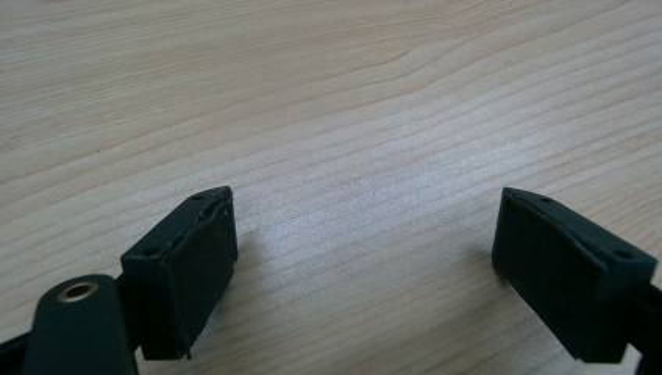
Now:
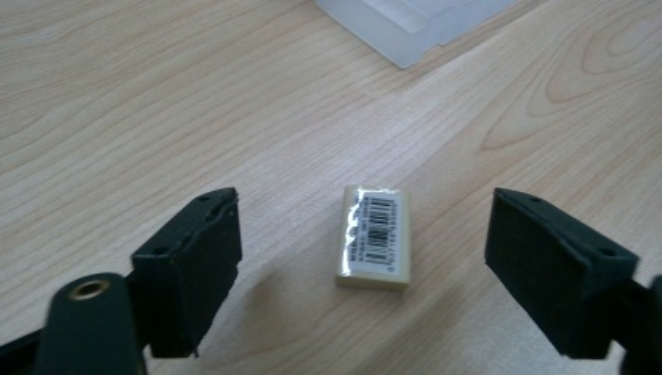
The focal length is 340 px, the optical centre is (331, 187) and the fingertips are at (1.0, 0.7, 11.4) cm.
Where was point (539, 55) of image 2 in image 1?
out of view
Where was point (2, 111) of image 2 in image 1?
[368, 40]
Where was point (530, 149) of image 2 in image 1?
out of view
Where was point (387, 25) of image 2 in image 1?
out of view
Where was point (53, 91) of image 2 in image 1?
[412, 30]
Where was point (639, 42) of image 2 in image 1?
out of view
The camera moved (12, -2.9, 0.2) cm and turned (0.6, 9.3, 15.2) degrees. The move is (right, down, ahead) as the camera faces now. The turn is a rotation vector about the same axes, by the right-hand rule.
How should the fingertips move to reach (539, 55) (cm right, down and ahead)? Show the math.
Match in image 1: out of view, so can't triangulate
Depth ~ 16.9 cm
Right of the camera ~ 10.5 cm
Down from the camera ~ -6.7 cm
From the fingertips = (right, down, depth) - fingertips = (10.5, -6.7, 16.9) - (1.0, 0.7, 11.4) = (9.5, -7.4, 5.5) cm
Between the fingers? no
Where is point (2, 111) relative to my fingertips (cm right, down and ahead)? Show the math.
Match in image 1: (368, 40)
Lens distortion: small
Without the rotation = (368, 40) rotated by (-0.6, -9.3, -15.2) degrees = (274, 46)
Disparity in x = 274 - 2 = 272 px
Pixels from centre = 274 - 331 = -57 px
Depth = (focal length * move right - pixels from centre * move ahead) / disparity = (340 * 12 - (-57) * 0.2) / 272 = (4080 - (-11.4)) / 272 = 4091.4 / 272 = 15.0 cm
Right of the camera = (x - centre x) * depth / focal length = (2 - 331) * 15.0 / 340 = -14.5 cm
Down from the camera = (y - centre y) * depth / focal length = (111 - 187) * 15.0 / 340 = -3.4 cm
From the fingertips = (right, down, depth) - fingertips = (-14.5, -3.4, 15.0) - (1.0, 0.7, 11.4) = (-15.5, -4.1, 3.6) cm
Between the fingers? no
